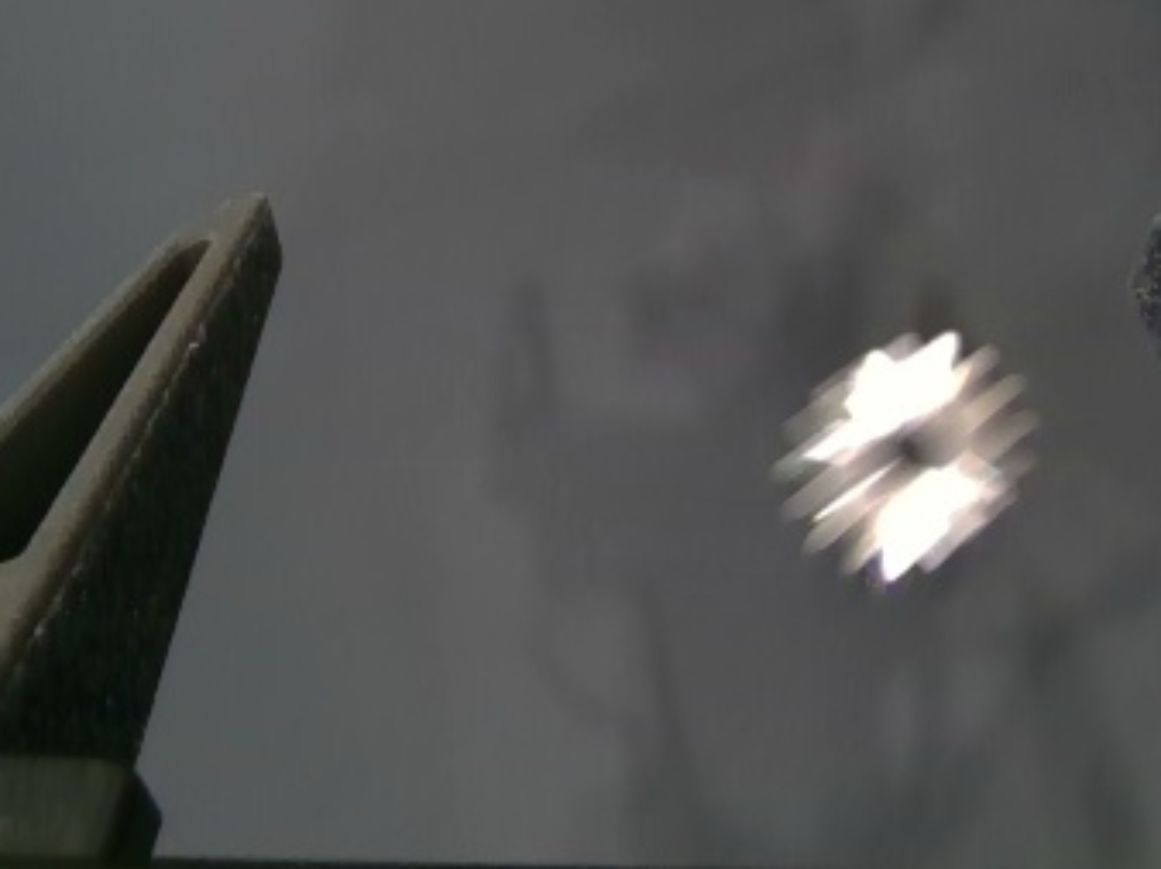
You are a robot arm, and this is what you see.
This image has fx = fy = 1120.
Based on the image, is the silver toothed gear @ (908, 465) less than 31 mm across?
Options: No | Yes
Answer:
No
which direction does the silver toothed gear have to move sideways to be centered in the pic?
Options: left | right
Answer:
left
